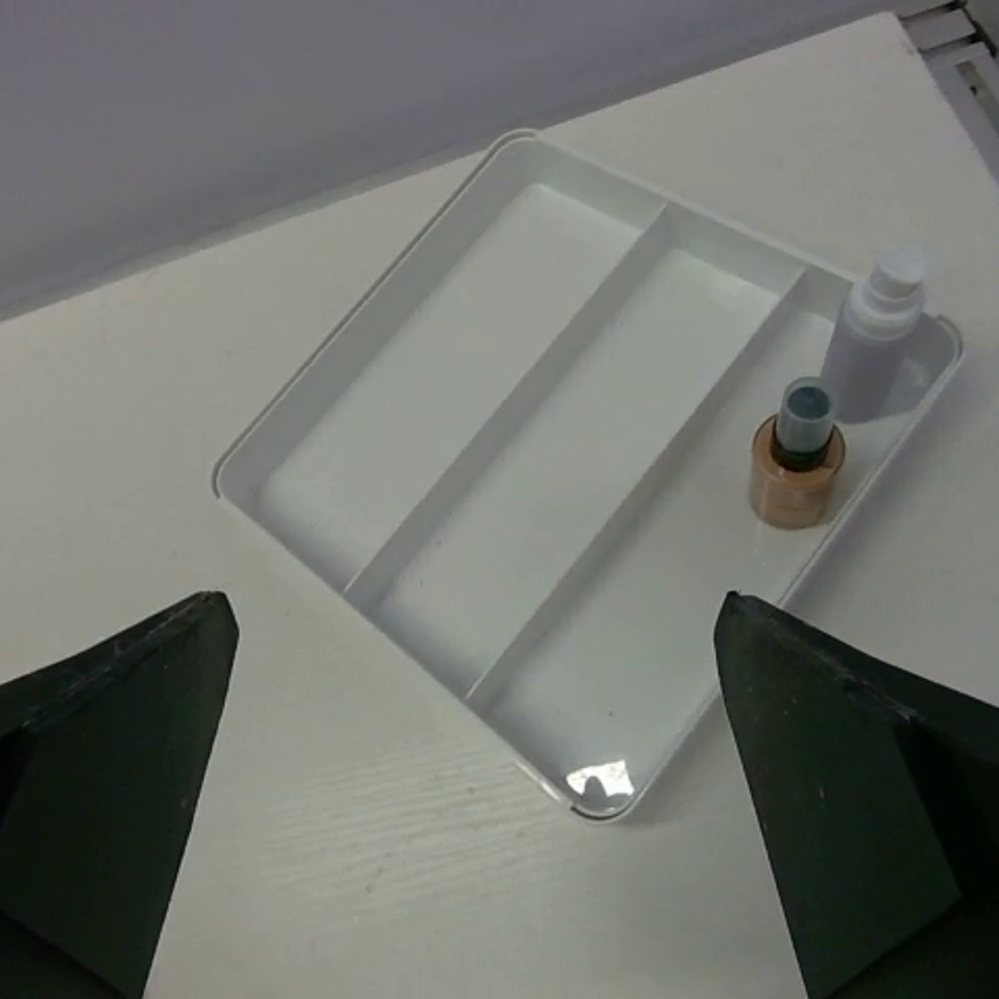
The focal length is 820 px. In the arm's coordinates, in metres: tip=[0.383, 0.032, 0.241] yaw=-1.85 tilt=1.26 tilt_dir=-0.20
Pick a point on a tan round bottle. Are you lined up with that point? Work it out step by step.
Tan round bottle: at (798, 452)
Where the gripper would land, going straight down: (613, 746)
Gap right in the image ~ 0.085 m
Gap up in the image ~ 0.101 m
Image right, in the arm's axes = (cos(yaw), sin(yaw)) = (cos(-1.85), sin(-1.85)) = (-0.276, -0.961)
Image up, in the arm's axes = (-sin(yaw), cos(yaw)) = (0.961, -0.276)
Move = gap right * image right + gap up * image up = 0.085 * (-0.276, -0.961) + 0.101 * (0.961, -0.276) = (0.074, -0.110) m
Target = tip + move = (0.383, 0.032) + (0.074, -0.110) = (0.457, -0.078) m
Distance to move = sqrt(0.074**2 + (-0.110)**2) = 0.133 m
Lined up (within 0.02 m)? 0.133 >= 0.02, so no
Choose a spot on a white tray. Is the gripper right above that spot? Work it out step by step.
White tray: at (506, 456)
Where the gripper would land, going straight down: (613, 746)
Gap right in the image ~ -0.046 m
Gap up in the image ~ 0.145 m
Image right, in the arm's axes = (cos(yaw), sin(yaw)) = (cos(-1.85), sin(-1.85)) = (-0.276, -0.961)
Image up, in the arm's axes = (-sin(yaw), cos(yaw)) = (0.961, -0.276)
Move = gap right * image right + gap up * image up = -0.046 * (-0.276, -0.961) + 0.145 * (0.961, -0.276) = (0.152, 0.004) m
Target = tip + move = (0.383, 0.032) + (0.152, 0.004) = (0.535, 0.036) m
Distance to move = sqrt(0.152**2 + 0.004**2) = 0.152 m
Lined up (within 0.02 m)? 0.152 >= 0.02, so no
